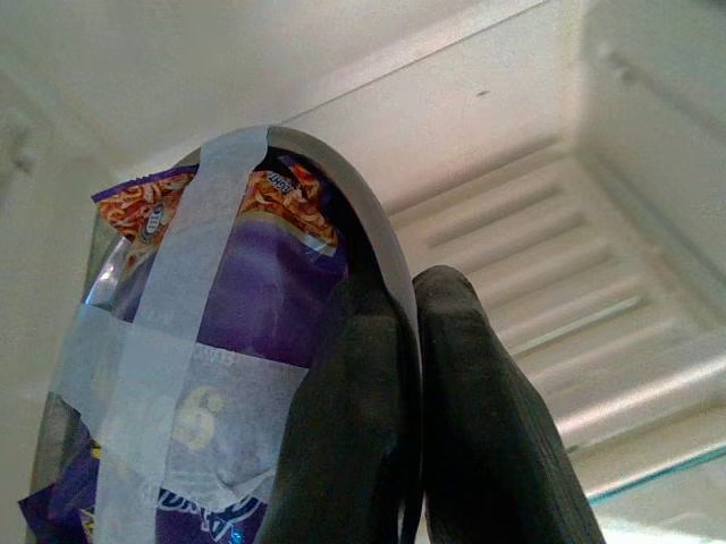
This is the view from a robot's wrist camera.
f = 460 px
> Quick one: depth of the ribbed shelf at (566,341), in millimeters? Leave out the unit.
301
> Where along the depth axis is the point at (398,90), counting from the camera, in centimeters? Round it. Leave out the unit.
30
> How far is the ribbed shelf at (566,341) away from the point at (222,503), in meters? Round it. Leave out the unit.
0.27
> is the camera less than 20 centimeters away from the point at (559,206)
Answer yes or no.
No
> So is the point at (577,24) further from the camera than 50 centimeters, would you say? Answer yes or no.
No
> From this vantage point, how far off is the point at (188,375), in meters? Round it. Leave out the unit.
0.09
